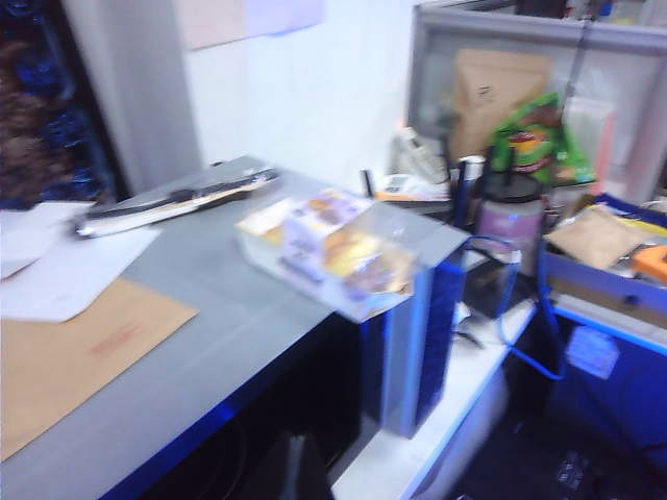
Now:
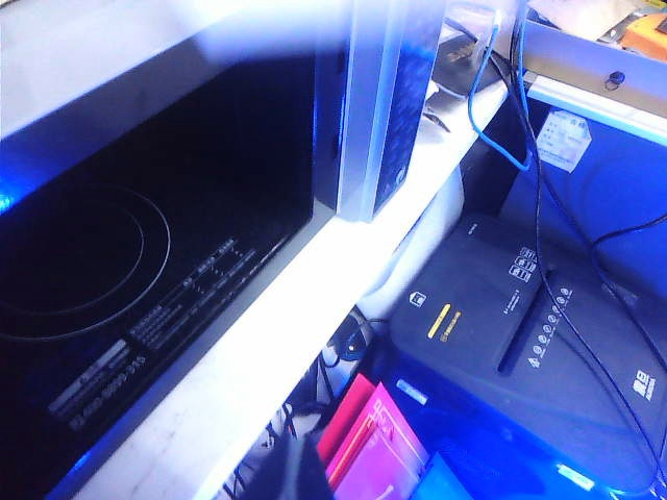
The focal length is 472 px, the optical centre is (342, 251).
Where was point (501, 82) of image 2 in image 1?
[529, 300]
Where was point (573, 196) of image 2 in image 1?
[612, 402]
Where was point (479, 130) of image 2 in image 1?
[511, 345]
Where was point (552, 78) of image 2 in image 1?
[576, 296]
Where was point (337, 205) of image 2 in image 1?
[382, 418]
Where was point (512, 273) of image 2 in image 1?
[559, 479]
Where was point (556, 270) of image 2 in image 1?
[604, 477]
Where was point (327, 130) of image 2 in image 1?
[373, 367]
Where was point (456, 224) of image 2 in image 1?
[503, 421]
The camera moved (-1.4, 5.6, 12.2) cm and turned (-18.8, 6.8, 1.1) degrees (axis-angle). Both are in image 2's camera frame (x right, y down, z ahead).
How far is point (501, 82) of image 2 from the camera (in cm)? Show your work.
Same point in image 1: (529, 300)
Lens distortion: small
With the camera's turn undone = (529, 300) rotated by (18.8, -6.8, -1.1) degrees = (469, 141)
Disparity in y = 141 - 82 = 59 px
Pixels from centre = 141 - 251 = -110 px
Depth = (focal length · move down - pixels from centre · move ahead) / disparity = (472 · 5.6 - (-110) · 12.2) / 59 = (2643.2 - (-1342)) / 59 = 3985.2 / 59 = 67.5 cm
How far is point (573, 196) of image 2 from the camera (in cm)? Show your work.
Same point in image 1: (612, 402)
Lens distortion: small
With the camera's turn undone = (612, 402) rotated by (18.8, -6.8, -1.1) degrees = (533, 234)
Disparity in x = 533 - 573 = -40 px
Pixels from centre = 533 - 342 = 191 px
Depth = (focal length · move right - pixels from centre · move ahead) / disparity = (472 · (-1.4) - 191 · 12.2) / (-40) = (-660.8 - 2330.2) / (-40) = -2991 / (-40) = 74.8 cm
